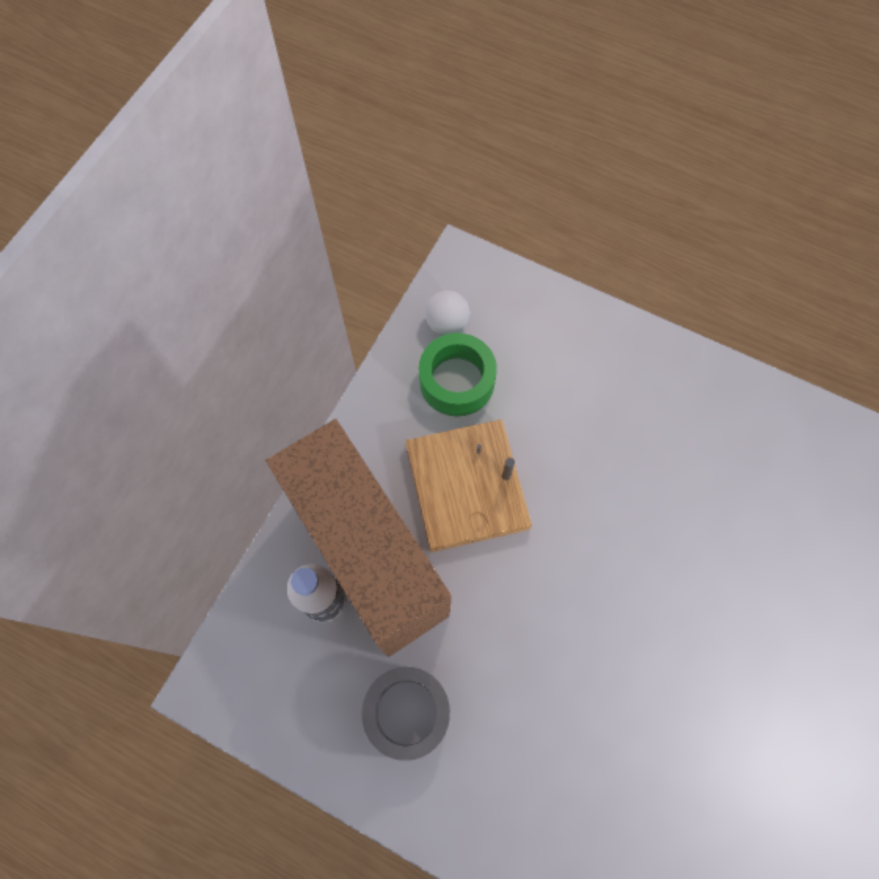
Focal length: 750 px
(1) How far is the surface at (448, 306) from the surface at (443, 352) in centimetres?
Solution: Approximately 6.6 cm
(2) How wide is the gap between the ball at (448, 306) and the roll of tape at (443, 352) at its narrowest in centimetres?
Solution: Approximately 0.9 cm
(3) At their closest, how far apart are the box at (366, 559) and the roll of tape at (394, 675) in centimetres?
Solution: Approximately 1.9 cm
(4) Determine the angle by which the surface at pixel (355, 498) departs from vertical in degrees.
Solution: Approximately 90 deg
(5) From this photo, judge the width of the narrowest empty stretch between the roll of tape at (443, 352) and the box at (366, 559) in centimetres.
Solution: Approximately 14.6 cm
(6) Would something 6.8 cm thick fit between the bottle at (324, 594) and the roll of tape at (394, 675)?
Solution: Yes
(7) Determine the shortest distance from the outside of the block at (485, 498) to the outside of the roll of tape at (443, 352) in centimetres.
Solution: Approximately 2.7 cm
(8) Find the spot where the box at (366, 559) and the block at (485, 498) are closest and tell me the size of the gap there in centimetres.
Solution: Approximately 2.6 cm
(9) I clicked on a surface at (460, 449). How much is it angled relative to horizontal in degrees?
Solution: Approximately 0 deg
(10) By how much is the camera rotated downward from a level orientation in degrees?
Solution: Approximately 70 deg
